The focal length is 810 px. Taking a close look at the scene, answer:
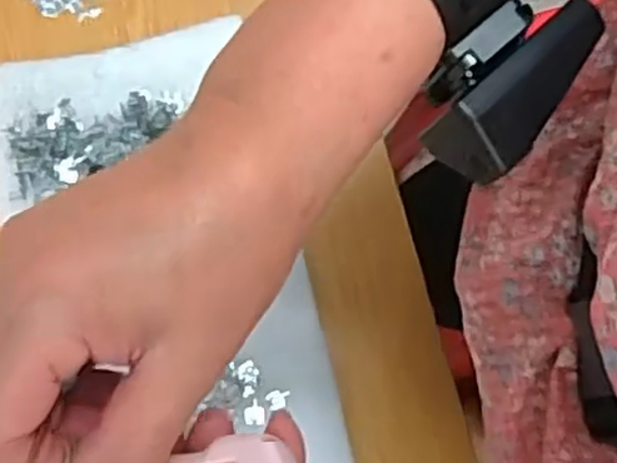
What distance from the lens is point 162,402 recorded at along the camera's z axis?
0.232m

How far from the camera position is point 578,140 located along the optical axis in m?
0.371

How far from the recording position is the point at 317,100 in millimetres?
239

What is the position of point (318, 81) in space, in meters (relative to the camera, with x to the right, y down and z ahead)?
(0.002, -0.044, 0.240)

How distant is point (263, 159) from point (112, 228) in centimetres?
4.8

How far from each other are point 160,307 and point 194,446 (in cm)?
6.4

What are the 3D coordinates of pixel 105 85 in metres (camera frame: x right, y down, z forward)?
(-0.140, -0.100, 0.540)

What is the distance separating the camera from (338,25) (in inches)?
9.48

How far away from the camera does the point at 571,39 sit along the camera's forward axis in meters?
0.288

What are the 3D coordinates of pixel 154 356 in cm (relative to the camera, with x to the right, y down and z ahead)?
(-4.4, 3.5, 23.0)

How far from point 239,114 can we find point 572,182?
0.176 m

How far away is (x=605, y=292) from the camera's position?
0.265 metres

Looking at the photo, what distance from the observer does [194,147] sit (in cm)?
24.5

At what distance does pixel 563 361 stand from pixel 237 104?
0.173m

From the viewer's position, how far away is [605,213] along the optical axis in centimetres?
28.3

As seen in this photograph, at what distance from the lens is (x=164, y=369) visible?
0.231 meters
